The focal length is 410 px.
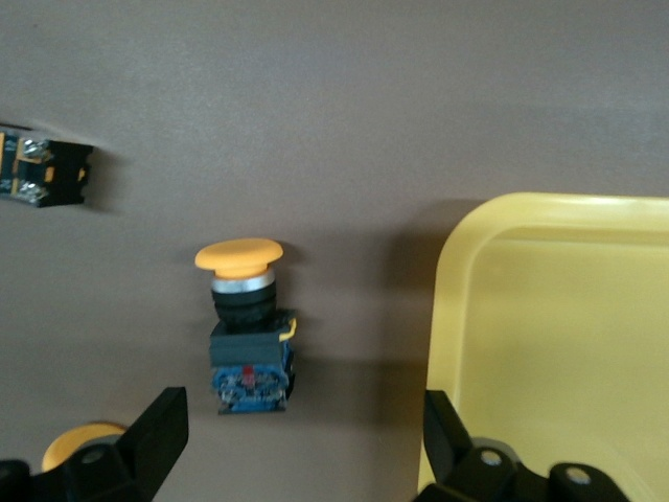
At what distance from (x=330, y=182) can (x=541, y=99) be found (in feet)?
0.352

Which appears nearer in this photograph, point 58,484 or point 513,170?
point 58,484

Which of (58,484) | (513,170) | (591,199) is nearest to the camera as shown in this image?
(58,484)

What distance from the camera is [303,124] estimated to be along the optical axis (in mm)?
192

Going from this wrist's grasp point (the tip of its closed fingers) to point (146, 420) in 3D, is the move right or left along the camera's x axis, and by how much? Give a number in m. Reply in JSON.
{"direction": "left", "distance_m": 0.048}

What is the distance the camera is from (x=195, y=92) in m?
0.189

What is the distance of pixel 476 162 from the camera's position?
195 millimetres

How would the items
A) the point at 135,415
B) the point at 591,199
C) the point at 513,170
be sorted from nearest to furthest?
the point at 591,199
the point at 513,170
the point at 135,415

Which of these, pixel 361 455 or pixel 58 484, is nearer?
pixel 58 484

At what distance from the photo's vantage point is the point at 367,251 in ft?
0.663

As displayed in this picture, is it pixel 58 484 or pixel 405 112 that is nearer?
pixel 58 484

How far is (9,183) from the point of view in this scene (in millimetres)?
163

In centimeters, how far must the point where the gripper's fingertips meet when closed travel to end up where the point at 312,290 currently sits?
5.9

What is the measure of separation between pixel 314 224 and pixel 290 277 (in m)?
0.030

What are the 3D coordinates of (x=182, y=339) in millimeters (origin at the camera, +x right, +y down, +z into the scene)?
(-81, 45, 211)

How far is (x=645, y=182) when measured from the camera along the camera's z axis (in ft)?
0.644

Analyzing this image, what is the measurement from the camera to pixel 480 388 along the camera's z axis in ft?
0.707

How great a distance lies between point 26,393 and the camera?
0.707 feet

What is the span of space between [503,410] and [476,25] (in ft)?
0.638

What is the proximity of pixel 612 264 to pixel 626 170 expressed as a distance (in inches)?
1.83

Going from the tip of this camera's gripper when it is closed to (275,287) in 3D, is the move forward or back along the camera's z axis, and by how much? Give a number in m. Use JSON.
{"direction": "forward", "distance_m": 0.026}

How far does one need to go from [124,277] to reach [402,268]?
141mm

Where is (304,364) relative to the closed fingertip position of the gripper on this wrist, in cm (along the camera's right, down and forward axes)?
(-0.6, -0.1, 4.9)

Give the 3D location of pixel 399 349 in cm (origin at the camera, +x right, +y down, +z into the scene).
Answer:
(3.3, 5.1, 21.1)

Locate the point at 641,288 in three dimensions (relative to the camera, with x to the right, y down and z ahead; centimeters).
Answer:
(15.7, 1.8, 20.6)

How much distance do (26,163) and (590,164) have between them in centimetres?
25.1

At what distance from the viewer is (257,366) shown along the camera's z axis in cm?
18.2
